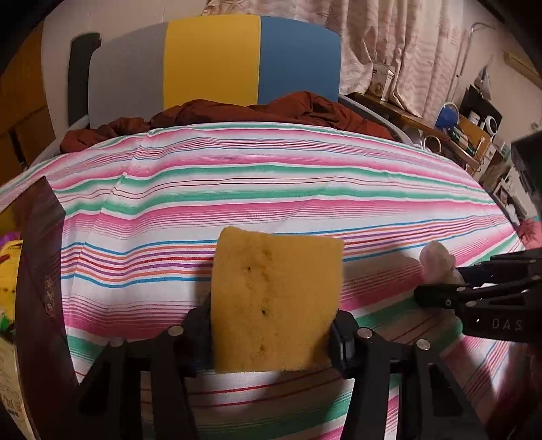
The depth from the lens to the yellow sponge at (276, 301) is 9.4 centimetres.
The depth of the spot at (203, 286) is 12.5 centimetres.
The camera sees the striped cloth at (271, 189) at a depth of 19.9 centimetres.
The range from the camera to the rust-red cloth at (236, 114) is 32.4 centimetres.
